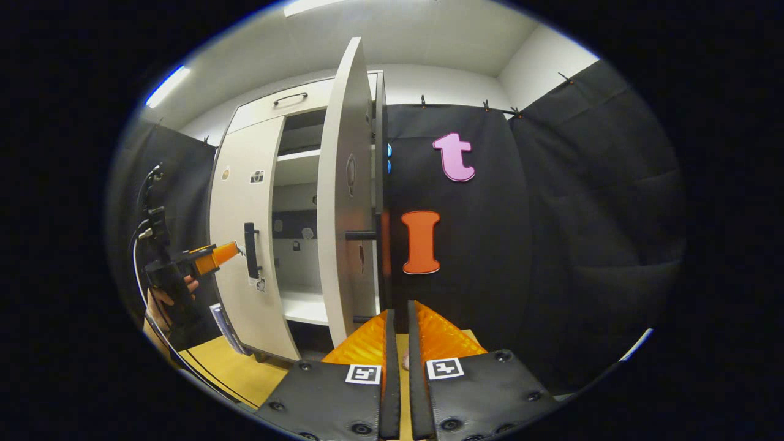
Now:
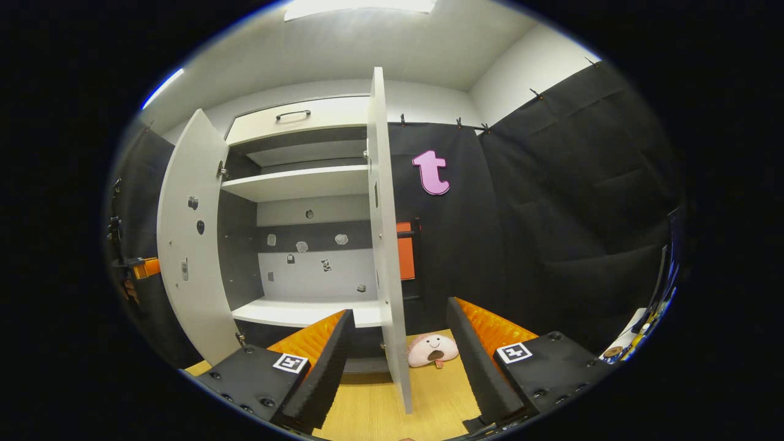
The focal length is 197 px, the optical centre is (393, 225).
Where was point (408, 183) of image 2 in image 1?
[427, 167]
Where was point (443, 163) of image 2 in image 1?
[468, 147]
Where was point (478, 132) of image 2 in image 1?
[507, 116]
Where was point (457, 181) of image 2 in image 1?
[483, 168]
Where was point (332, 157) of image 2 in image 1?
hidden
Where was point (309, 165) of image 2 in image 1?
[316, 149]
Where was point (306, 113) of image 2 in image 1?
[303, 95]
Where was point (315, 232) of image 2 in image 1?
hidden
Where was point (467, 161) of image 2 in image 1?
[495, 146]
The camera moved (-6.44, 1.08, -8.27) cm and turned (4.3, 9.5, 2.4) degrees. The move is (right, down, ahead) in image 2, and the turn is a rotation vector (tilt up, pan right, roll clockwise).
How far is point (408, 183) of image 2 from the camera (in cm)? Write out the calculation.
Same point in image 1: (427, 167)
Lens distortion: too large to triangulate
Depth by eye ≈ 86.1 cm
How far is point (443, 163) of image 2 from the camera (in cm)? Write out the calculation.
Same point in image 1: (468, 147)
Lens distortion: too large to triangulate
Depth by eye ≈ 87.4 cm
